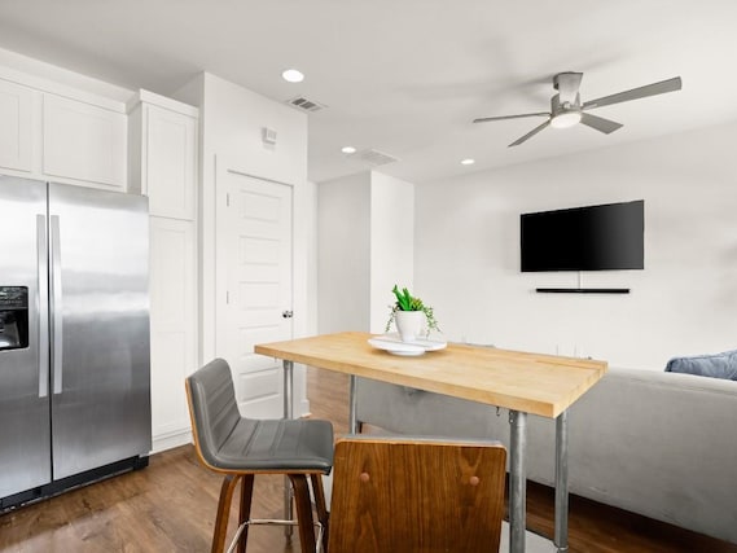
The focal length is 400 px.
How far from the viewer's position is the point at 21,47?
2505mm

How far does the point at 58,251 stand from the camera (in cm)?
212

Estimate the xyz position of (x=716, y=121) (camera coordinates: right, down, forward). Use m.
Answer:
(3.34, -1.50, 3.97)

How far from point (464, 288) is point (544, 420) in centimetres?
373

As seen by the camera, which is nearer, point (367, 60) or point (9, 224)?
point (9, 224)

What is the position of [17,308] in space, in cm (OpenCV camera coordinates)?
(-183, 17, 198)

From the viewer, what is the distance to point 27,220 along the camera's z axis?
2023mm

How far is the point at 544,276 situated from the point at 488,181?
4.87 feet

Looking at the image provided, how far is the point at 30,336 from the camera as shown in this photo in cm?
202

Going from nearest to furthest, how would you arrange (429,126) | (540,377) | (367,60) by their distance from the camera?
(540,377) → (367,60) → (429,126)

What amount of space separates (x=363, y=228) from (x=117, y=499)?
161 inches

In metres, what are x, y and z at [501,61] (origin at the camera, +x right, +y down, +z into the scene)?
(0.92, -1.50, 2.80)

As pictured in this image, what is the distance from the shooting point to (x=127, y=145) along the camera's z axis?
290 centimetres

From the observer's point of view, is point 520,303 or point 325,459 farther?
point 520,303

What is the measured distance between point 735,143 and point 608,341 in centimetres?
226

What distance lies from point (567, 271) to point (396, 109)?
2.88m

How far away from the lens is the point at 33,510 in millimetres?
1990

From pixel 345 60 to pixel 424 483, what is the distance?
2.76 metres

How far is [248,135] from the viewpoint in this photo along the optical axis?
3.15m

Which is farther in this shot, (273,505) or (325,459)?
(273,505)

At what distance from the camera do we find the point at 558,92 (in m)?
3.05

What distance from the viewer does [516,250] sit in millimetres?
5285

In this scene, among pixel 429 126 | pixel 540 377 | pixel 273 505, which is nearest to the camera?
pixel 540 377
